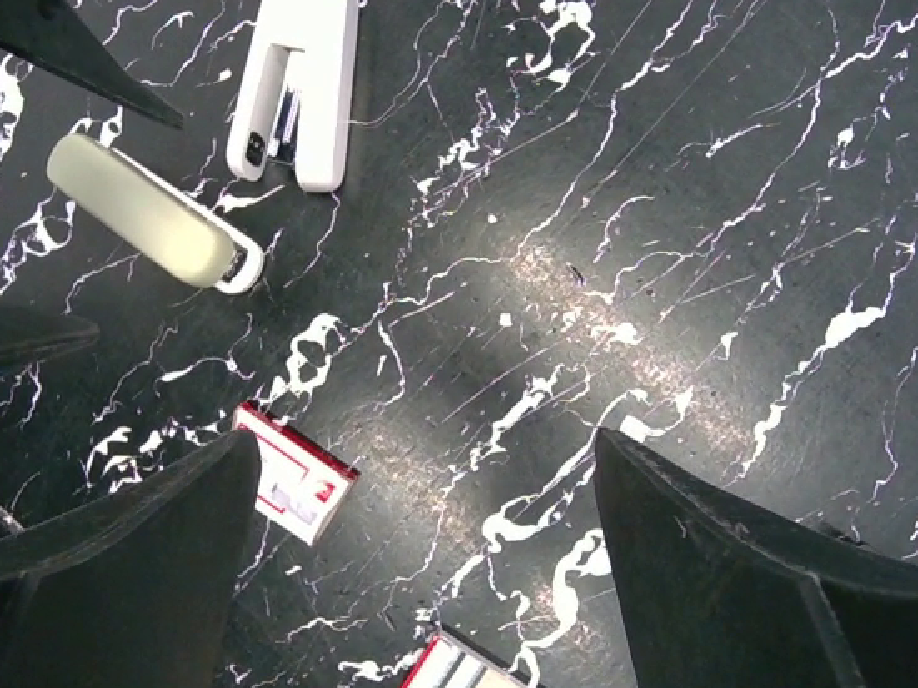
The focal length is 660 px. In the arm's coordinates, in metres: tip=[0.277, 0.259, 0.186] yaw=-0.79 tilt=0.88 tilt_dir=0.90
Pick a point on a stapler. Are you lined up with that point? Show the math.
Stapler: pixel (302, 52)
Spot straight below the gripper: (477, 403)
Offset right in the picture ≈ -0.080 m
Offset up in the picture ≈ 0.162 m
Picture right, in the arm's axes = (cos(yaw), sin(yaw)) = (cos(-0.79), sin(-0.79)) = (0.704, -0.710)
Picture up, in the arm's axes = (-sin(yaw), cos(yaw)) = (0.710, 0.704)
Move = offset right × picture right + offset up × picture up = -0.080 × (0.704, -0.710) + 0.162 × (0.710, 0.704) = (0.059, 0.171) m
Goal = tip + move = (0.277, 0.259) + (0.059, 0.171) = (0.336, 0.430) m
Length of the move = √(0.059² + 0.171²) = 0.181 m
Lined up (within 0.02 m)? 0.181 ≥ 0.02, so no
